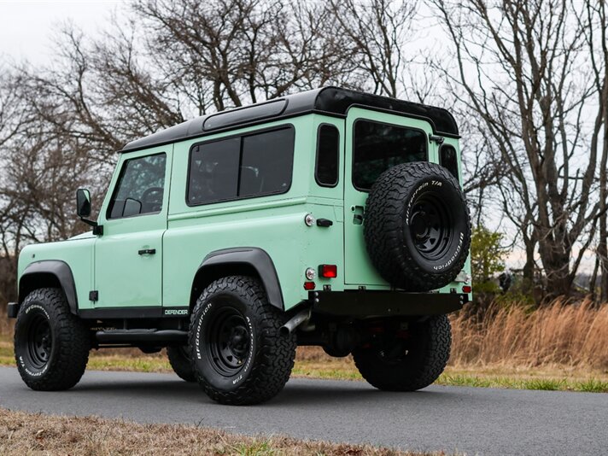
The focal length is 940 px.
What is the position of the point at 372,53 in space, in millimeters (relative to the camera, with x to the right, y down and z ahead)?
(1613, -4099, 22088)

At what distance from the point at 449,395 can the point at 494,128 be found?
39.8ft

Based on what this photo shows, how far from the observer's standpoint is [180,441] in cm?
573

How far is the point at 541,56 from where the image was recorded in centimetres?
1878

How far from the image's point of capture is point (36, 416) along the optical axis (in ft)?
23.4

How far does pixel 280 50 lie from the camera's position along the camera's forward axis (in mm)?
22721

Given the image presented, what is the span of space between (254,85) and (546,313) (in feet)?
35.5

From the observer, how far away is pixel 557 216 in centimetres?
1890

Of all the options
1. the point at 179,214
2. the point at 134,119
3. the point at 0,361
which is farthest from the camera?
the point at 134,119

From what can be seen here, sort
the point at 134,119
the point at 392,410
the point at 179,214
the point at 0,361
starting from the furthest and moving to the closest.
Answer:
the point at 134,119
the point at 0,361
the point at 179,214
the point at 392,410

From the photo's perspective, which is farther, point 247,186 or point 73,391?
point 73,391

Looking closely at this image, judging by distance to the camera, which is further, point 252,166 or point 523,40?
point 523,40

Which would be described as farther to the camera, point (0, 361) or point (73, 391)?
point (0, 361)

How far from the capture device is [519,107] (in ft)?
63.0

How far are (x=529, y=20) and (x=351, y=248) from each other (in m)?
12.0

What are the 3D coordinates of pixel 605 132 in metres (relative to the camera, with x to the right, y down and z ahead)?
(6.08, -1.92, 18.98)

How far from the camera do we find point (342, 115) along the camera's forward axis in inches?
326

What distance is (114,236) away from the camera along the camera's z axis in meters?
10.1

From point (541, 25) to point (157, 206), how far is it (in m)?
11.7

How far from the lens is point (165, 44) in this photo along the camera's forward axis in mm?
22872

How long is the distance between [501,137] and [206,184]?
1239 cm

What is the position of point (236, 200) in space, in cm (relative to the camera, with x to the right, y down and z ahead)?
(-63, -26, 868)

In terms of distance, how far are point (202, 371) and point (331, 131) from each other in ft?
8.00
